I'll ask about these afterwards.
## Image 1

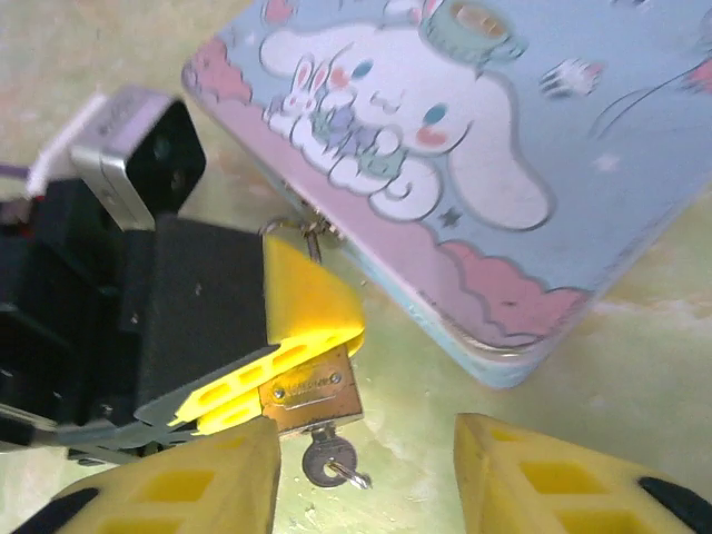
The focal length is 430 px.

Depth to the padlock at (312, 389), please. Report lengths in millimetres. 131 mm.
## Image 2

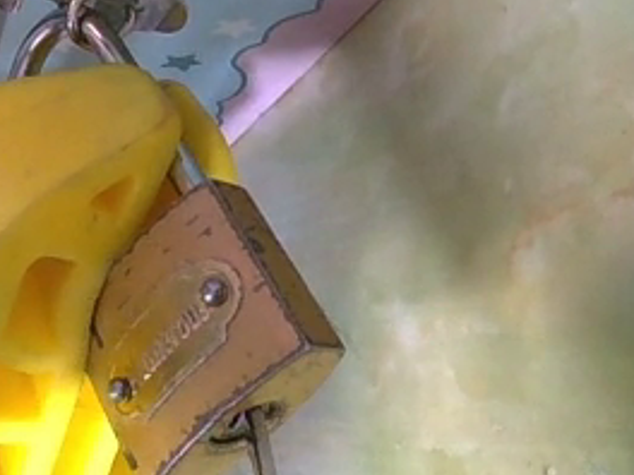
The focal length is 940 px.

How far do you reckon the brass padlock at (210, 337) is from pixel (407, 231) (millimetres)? 49 mm.
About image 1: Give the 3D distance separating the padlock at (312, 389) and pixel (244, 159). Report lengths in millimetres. 165 mm.
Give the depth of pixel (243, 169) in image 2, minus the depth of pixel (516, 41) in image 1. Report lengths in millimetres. 70 mm.
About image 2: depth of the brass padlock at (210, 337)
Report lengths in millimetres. 103 mm.
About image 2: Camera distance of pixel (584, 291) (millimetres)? 108 mm.
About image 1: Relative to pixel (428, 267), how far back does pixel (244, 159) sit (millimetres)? 137 mm.
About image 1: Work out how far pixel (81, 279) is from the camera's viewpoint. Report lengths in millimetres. 121 mm.
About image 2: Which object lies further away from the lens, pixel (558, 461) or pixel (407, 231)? Pixel (407, 231).
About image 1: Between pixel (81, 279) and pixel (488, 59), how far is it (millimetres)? 138 mm.
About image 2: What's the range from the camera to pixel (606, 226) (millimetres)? 105 mm.
